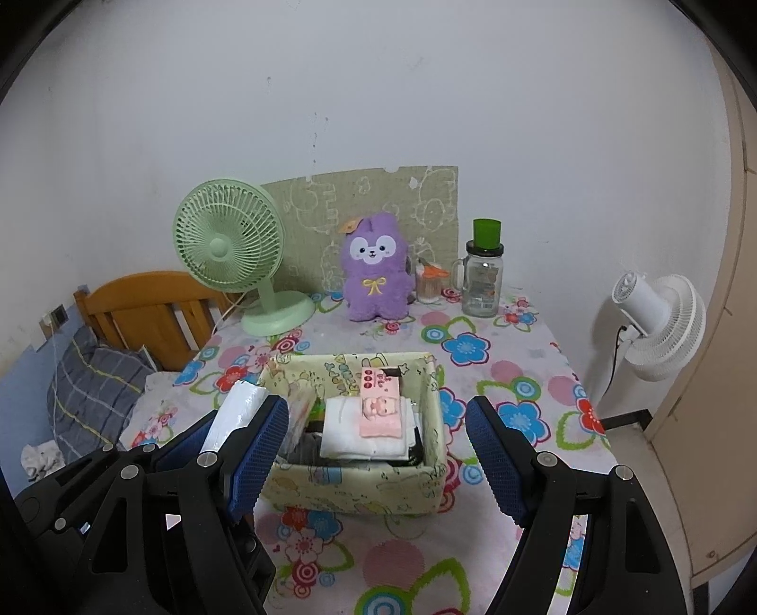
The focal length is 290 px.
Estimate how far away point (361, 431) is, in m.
0.256
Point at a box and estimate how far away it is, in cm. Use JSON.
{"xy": [384, 489], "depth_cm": 21.4}
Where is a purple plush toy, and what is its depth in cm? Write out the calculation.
Pixel: (379, 285)
Opposite edges: (344, 269), (405, 264)
Apparent span = √((405 − 344)² + (269 − 264)²) = 61 px
Physical span ≈ 12.2 cm
Distance = focal length × physical span / apparent span = 290 × 12.2 / 61 = 58.0 cm
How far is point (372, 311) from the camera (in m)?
0.564
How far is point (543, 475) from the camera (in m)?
0.064
